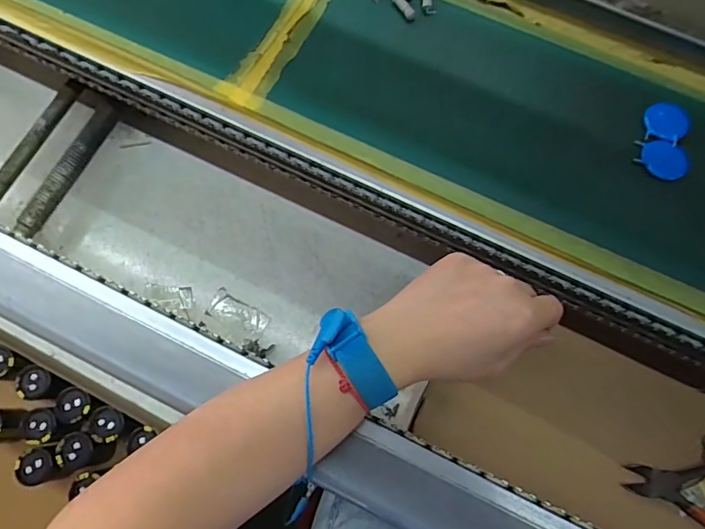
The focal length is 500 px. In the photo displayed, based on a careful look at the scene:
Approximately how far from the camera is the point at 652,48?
0.373 meters

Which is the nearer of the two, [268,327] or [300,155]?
[300,155]

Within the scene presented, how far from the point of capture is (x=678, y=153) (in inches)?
14.62

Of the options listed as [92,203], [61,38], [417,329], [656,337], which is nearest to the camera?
[417,329]

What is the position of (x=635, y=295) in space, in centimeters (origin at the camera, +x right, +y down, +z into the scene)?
(19.1, 2.1, 33.5)

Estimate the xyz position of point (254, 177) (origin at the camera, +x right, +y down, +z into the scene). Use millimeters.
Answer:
(-94, -83, 479)

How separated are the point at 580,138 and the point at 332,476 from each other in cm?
32.7

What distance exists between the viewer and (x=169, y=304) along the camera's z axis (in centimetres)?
44.7

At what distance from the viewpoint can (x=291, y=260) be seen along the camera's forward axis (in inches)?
18.05

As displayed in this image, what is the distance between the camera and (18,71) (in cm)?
52.0

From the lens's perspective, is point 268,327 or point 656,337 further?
point 268,327

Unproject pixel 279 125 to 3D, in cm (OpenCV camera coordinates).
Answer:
(-5.4, -10.2, 36.5)

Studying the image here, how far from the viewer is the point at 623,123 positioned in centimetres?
38.4

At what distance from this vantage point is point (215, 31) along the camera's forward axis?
41.5 cm

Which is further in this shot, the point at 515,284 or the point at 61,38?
the point at 61,38

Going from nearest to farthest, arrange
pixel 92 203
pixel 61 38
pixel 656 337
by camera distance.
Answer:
1. pixel 656 337
2. pixel 61 38
3. pixel 92 203

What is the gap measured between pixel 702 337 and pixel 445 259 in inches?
7.27

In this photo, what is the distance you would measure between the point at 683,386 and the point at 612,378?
0.062 meters

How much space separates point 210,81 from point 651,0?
43.1cm

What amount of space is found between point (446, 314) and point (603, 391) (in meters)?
0.229

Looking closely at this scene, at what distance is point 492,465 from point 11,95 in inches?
23.39

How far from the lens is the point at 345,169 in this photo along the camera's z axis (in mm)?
365

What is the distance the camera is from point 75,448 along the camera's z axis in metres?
0.484
